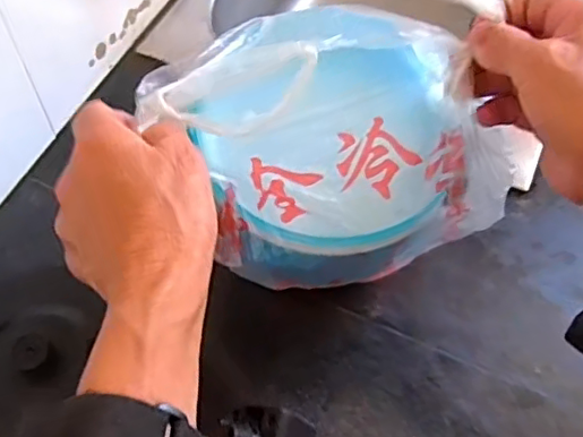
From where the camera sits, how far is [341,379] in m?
0.47

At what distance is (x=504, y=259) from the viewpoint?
1.684ft

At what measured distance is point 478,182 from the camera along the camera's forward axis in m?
0.37

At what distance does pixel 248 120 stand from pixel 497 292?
260 mm

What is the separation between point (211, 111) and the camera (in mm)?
335

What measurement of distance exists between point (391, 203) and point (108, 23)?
35.7cm

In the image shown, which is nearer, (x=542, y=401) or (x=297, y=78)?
(x=297, y=78)

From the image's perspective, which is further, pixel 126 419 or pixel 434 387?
pixel 434 387

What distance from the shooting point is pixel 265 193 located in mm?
349

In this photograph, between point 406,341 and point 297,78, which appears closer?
point 297,78

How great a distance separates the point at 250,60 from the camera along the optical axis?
13.17 inches

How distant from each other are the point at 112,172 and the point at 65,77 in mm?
302

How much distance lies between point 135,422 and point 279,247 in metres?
0.15

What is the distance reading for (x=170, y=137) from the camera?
1.013 ft

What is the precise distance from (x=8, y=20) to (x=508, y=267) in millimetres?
410

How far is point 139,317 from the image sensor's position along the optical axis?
0.817 ft

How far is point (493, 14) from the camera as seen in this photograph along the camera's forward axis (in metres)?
0.34

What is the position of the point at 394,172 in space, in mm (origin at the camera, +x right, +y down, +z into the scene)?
(54, -24, 350)

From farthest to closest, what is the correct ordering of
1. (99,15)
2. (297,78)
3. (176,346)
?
1. (99,15)
2. (297,78)
3. (176,346)

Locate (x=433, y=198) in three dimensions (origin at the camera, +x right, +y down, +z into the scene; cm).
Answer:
(7.6, -1.1, 35.6)

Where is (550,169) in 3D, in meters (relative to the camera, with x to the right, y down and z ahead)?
(0.127, -0.024, 0.327)

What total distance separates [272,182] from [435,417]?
0.21 metres

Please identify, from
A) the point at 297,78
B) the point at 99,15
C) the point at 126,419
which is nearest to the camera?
the point at 126,419
